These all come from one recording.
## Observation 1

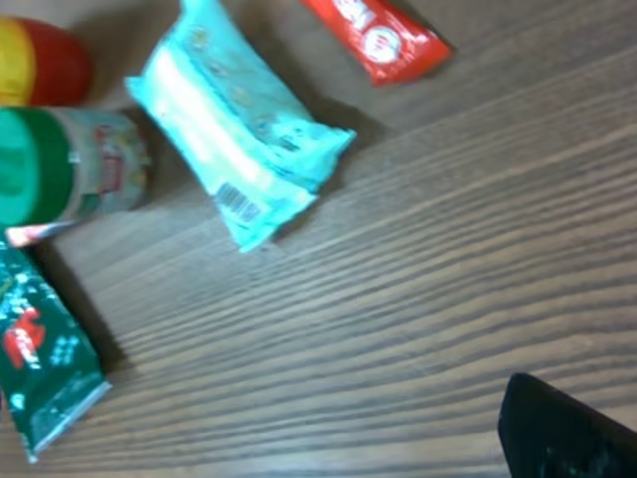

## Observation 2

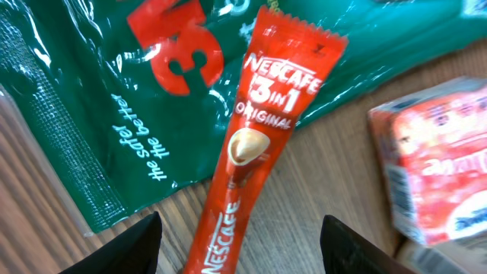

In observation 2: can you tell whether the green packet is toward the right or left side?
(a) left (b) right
(a) left
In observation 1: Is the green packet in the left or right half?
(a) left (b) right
(a) left
